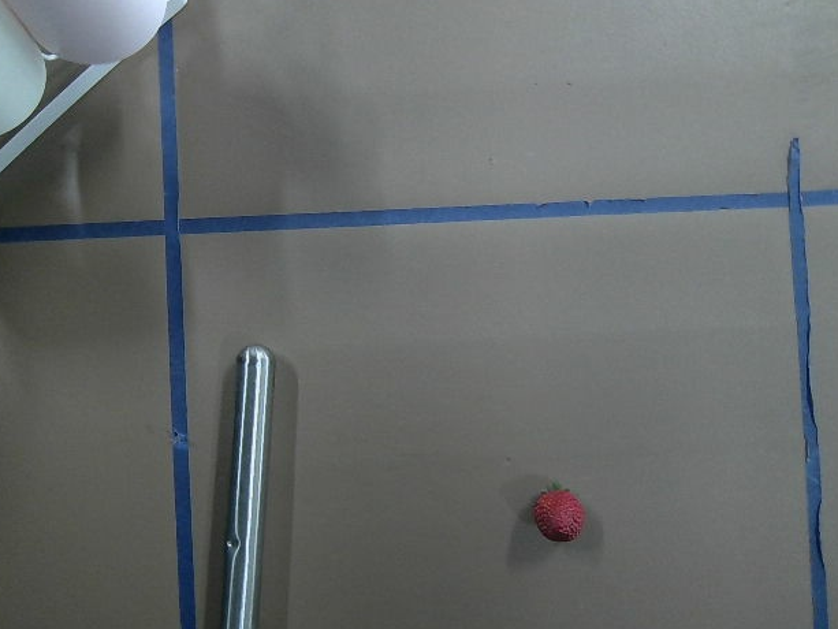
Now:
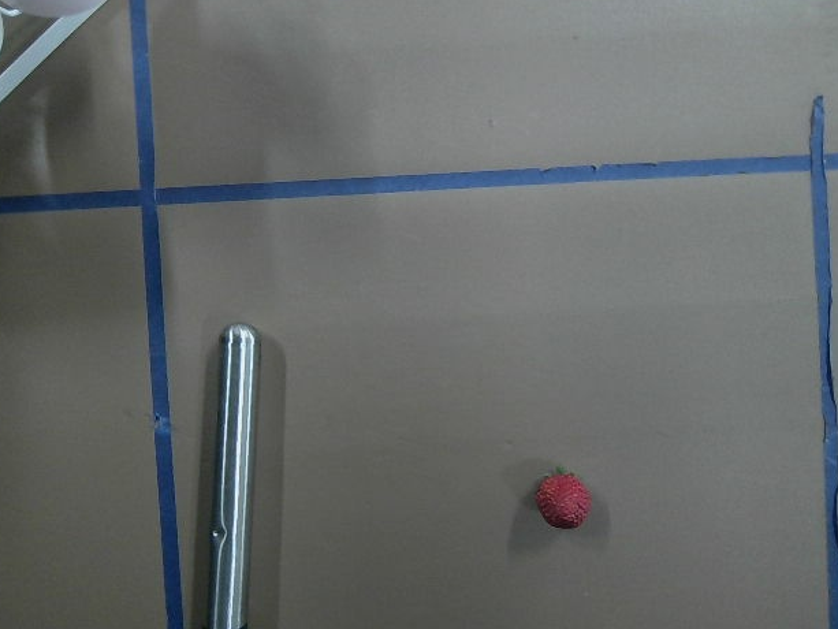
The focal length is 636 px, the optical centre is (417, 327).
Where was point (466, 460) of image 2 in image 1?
[468, 476]
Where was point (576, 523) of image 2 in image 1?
[571, 536]
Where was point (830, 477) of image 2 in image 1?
[812, 495]
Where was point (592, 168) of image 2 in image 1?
[585, 204]
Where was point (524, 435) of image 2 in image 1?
[522, 452]
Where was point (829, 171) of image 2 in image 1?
[805, 207]
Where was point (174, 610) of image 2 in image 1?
[187, 619]
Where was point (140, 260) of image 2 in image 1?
[163, 285]
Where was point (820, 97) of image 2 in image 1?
[796, 139]
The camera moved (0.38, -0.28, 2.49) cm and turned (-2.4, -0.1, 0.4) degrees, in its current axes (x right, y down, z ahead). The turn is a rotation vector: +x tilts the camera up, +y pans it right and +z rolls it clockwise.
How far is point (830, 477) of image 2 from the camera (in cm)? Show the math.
In image 1: (812, 495)
Lens distortion: small
With the camera's turn undone = (812, 495) rotated by (2.4, 0.1, -0.4) degrees = (811, 464)
Disparity in x = 811 − 830 = -19 px
Pixels from centre = 811 − 417 = 394 px
Depth = (focal length × move right − pixels from centre × move ahead) / disparity = (636 × 0.38 − 394 × 2.49) / (-19) = (241.68 − 981.06) / (-19) = -739.38 / (-19) = 38.9 cm
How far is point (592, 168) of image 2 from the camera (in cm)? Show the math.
In image 1: (585, 204)
Lens distortion: small
With the camera's turn undone = (585, 204) rotated by (2.4, 0.1, -0.4) degrees = (587, 175)
Disparity in y = 175 − 168 = 7 px, too small to triangulate
Depth ≈ 37.7 cm
